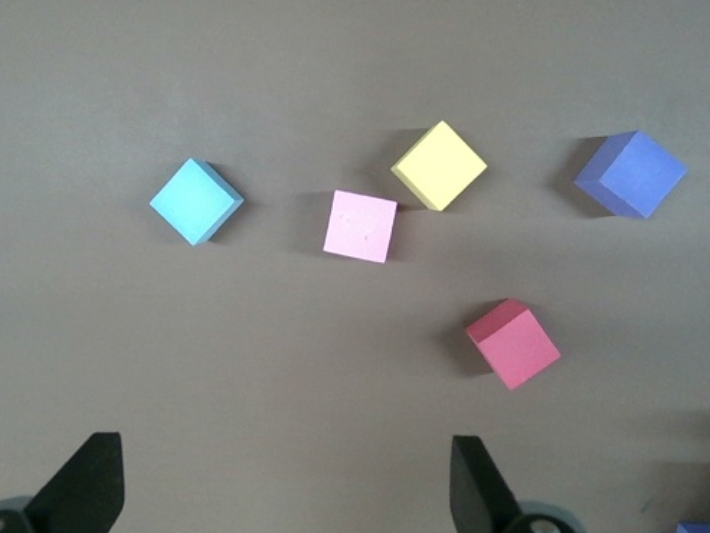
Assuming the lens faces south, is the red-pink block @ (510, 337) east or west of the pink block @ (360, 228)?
west
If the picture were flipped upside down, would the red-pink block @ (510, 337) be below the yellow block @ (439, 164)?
no
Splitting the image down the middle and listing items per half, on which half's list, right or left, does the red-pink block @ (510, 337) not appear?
left
